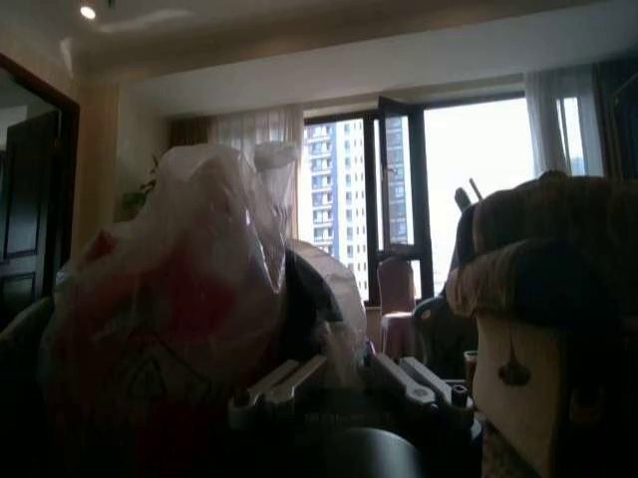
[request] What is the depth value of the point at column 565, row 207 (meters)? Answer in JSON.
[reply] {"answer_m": 1.502}
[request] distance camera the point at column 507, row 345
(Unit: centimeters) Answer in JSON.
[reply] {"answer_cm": 134.1}
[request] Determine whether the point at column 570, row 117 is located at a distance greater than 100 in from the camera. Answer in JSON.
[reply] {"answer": true}
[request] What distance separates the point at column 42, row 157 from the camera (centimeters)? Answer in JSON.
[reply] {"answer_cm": 311.4}
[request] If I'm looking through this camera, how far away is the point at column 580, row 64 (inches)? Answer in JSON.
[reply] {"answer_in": 129.4}
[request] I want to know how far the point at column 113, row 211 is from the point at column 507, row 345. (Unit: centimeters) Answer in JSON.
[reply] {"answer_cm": 333.4}
